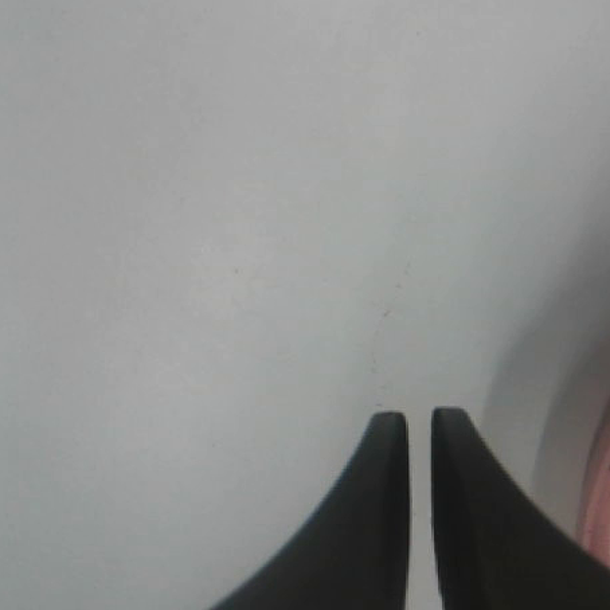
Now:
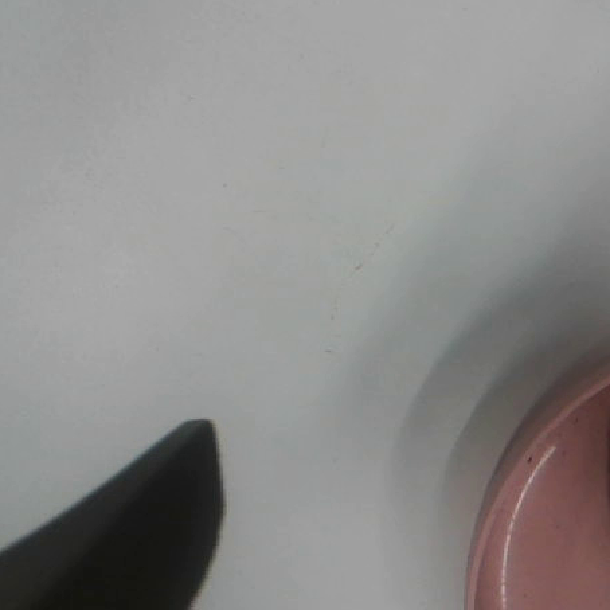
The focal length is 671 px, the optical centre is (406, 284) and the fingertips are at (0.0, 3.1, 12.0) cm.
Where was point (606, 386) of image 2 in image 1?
out of view
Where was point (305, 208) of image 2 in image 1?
[321, 269]
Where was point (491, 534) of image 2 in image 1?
[592, 552]
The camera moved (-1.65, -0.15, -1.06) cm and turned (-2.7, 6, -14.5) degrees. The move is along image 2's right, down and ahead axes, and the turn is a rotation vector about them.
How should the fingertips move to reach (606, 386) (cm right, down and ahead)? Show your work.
In image 1: out of view, so can't triangulate
Estimated depth ≈ 26.2 cm
Right of the camera = (x - centre x) · depth / focal length = (606 - 406) · 26.2 / 671 = 7.8 cm
Down from the camera = (y - centre y) · depth / focal length = (386 - 284) · 26.2 / 671 = 4.0 cm
From the fingertips = (right, down, depth) - fingertips = (7.8, 4.0, 26.2) - (0.0, 3.1, 12.0) = (7.8, 0.9, 14.2) cm
Would the fingertips close on that exact spot? no
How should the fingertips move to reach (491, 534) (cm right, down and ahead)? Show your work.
In image 1: (592, 552)
Lens distortion: small
With the camera's turn undone = (592, 552) rotated by (2.7, -6, 14.5) degrees = (450, 540)
Shift in x = 450 - 491 = -41 px
Pixels from centre = 450 - 406 = 44 px
Depth = (focal length · move right - pixels from centre · move ahead) / shift = (671 · (-1.65) - 44 · (-1.06)) / (-41) = (-1107.15 - (-46.64)) / (-41) = -1060.51 / (-41) = 25.9 cm
Right of the camera = (x - centre x) · depth / focal length = (491 - 406) · 25.9 / 671 = 3.3 cm
Down from the camera = (y - centre y) · depth / focal length = (534 - 284) · 25.9 / 671 = 9.6 cm
From the fingertips = (right, down, depth) - fingertips = (3.3, 9.6, 25.9) - (0.0, 3.1, 12.0) = (3.3, 6.5, 13.9) cm
Would the fingertips close on that exact spot? no
